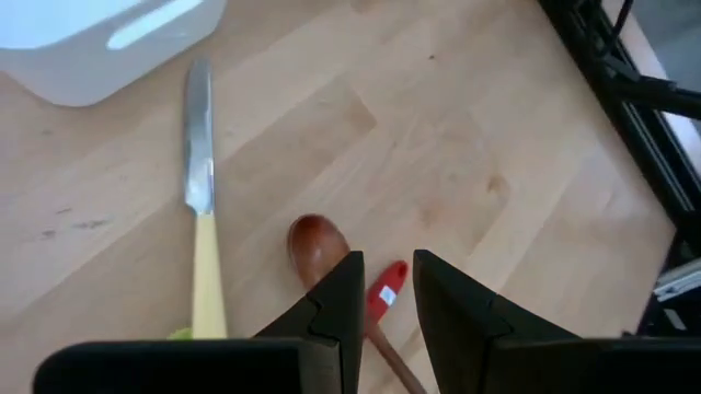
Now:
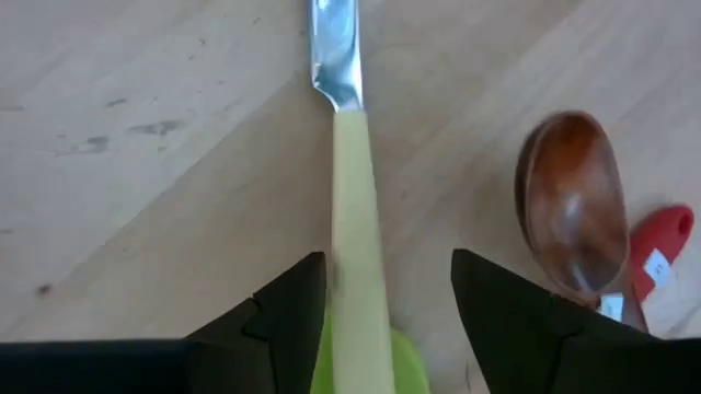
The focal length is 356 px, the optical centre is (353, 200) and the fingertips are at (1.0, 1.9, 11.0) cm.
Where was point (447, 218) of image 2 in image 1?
[267, 271]
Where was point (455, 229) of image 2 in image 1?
[272, 278]
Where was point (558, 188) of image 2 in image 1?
[309, 252]
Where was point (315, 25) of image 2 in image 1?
[190, 168]
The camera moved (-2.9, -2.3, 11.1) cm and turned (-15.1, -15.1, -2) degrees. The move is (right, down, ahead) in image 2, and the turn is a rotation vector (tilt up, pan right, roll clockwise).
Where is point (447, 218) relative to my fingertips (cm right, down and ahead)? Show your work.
Match in image 1: (267, 271)
Lens distortion: small
Without the rotation = (267, 271) rotated by (15.1, 15.1, 2) degrees = (363, 174)
Disparity in x = 363 - 447 = -84 px
Pixels from centre = 363 - 353 = 10 px
Depth = (focal length × move right - pixels from centre × move ahead) / disparity = (356 × (-2.9) - 10 × 11.1) / (-84) = (-1032.4 - 111) / (-84) = -1143.4 / (-84) = 13.6 cm
Right of the camera = (x - centre x) × depth / focal length = (447 - 353) × 13.6 / 356 = 3.6 cm
Down from the camera = (y - centre y) × depth / focal length = (218 - 200) × 13.6 / 356 = 0.7 cm
Offset = (right, down, depth) - fingertips = (3.6, 0.7, 13.6) - (1.0, 1.9, 11.0) = (2.6, -1.2, 2.6) cm
Between the fingers? no
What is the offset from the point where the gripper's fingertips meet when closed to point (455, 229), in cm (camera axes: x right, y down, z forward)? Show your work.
Match in image 1: (272, 278)
Lens distortion: small
Without the rotation = (272, 278) rotated by (15.1, 15.1, 2) degrees = (367, 181)
Disparity in x = 367 - 455 = -88 px
Pixels from centre = 367 - 353 = 14 px
Depth = (focal length × move right - pixels from centre × move ahead) / disparity = (356 × (-2.9) - 14 × 11.1) / (-88) = (-1032.4 - 155.4) / (-88) = -1187.8 / (-88) = 13.5 cm
Right of the camera = (x - centre x) × depth / focal length = (455 - 353) × 13.5 / 356 = 3.9 cm
Down from the camera = (y - centre y) × depth / focal length = (229 - 200) × 13.5 / 356 = 1.1 cm
Offset = (right, down, depth) - fingertips = (3.9, 1.1, 13.5) - (1.0, 1.9, 11.0) = (2.9, -0.8, 2.5) cm
Between the fingers? no
